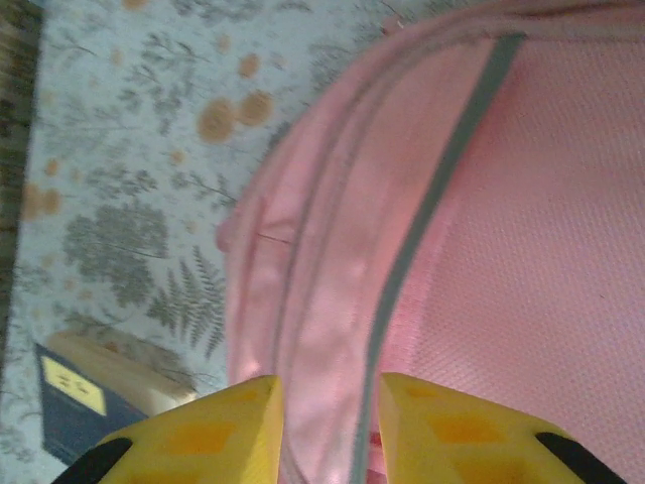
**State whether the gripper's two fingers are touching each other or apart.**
Apart

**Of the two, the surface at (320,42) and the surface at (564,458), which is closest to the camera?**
The surface at (564,458).

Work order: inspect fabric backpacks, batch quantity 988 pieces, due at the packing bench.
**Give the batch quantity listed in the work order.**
988 pieces

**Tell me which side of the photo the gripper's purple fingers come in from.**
The bottom, but they're yellow

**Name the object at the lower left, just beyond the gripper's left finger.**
A book, it appears

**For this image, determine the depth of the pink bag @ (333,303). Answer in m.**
0.164m.

